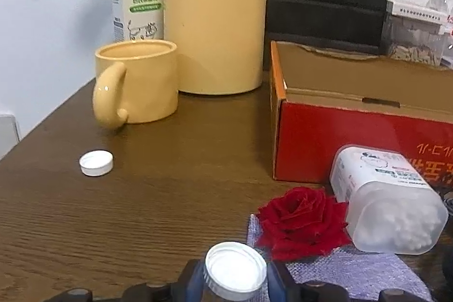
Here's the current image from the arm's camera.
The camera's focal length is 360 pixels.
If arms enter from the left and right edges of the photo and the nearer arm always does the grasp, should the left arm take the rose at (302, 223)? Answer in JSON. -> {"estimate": "no"}
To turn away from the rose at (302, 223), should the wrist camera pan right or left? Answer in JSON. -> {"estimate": "left"}
